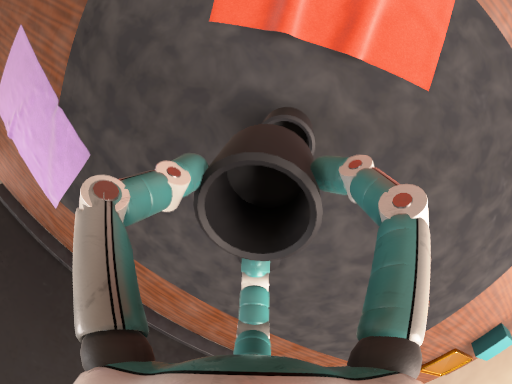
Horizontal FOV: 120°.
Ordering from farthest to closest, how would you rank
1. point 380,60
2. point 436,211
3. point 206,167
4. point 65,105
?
1. point 65,105
2. point 436,211
3. point 380,60
4. point 206,167

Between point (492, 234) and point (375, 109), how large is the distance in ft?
1.052

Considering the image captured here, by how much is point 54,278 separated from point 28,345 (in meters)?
0.198

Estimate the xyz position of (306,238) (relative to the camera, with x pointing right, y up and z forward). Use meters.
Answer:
(0.026, -0.024, 0.123)

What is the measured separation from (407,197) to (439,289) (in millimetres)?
451

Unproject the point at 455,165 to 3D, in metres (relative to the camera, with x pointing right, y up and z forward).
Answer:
(0.262, 0.035, 0.246)

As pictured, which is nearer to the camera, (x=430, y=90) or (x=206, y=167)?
(x=206, y=167)

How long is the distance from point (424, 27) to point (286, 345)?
66.4 centimetres

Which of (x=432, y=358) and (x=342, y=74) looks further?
(x=432, y=358)

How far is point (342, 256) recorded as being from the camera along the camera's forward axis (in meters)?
0.347

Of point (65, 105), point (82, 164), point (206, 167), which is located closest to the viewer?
point (206, 167)

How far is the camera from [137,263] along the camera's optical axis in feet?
1.514

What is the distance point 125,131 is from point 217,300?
1.171 feet

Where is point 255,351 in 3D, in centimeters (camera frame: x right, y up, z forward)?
(0.0, -7.6, 10.0)

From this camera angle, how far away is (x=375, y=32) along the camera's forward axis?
7.78 inches

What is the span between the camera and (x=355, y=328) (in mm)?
438

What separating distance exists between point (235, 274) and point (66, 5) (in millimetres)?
545

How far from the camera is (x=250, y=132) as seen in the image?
137 millimetres

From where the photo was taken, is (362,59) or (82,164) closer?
(362,59)

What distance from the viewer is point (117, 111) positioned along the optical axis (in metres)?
0.297

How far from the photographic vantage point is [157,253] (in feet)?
1.382

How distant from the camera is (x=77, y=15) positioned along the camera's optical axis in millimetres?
232

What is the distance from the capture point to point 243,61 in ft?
0.797
